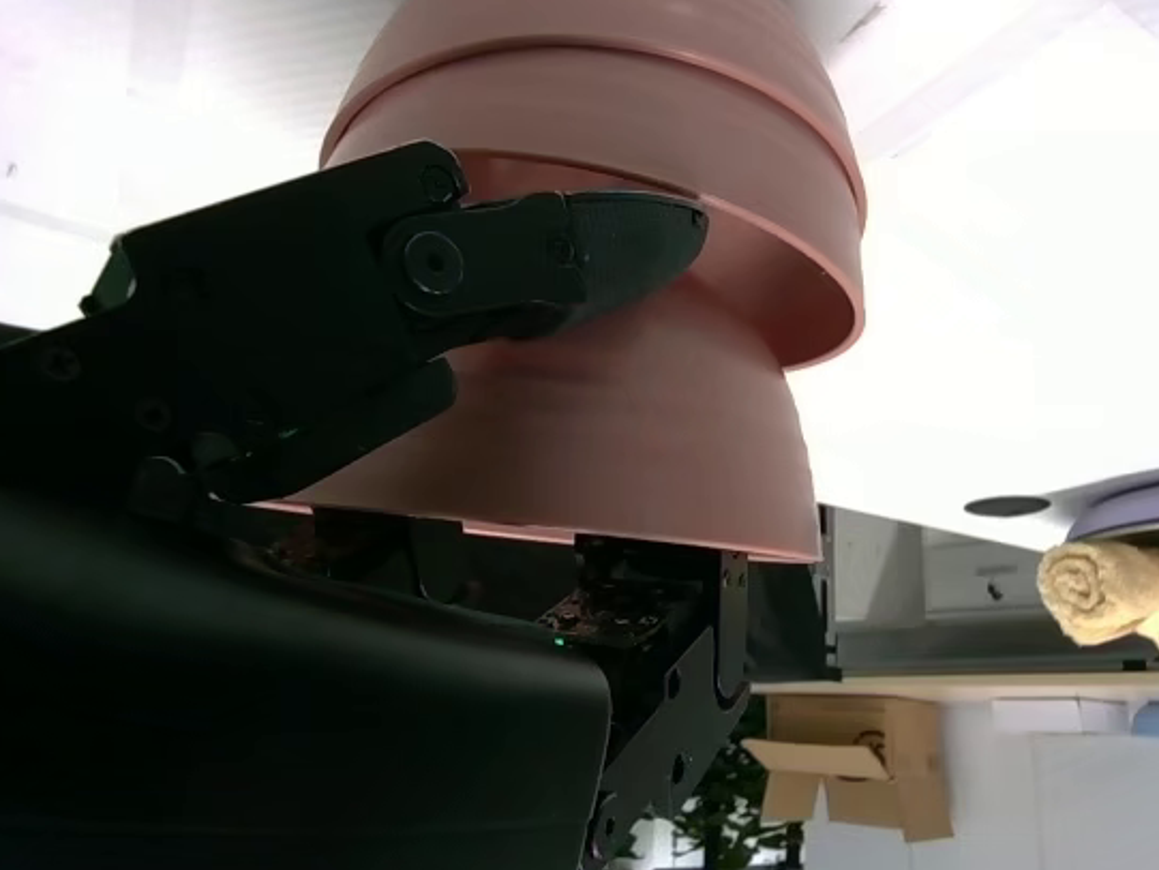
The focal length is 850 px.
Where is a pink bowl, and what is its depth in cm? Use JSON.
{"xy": [530, 116], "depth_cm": 12.4}
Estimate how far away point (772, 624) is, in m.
0.982
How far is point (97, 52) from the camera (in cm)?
23.3
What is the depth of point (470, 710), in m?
0.078
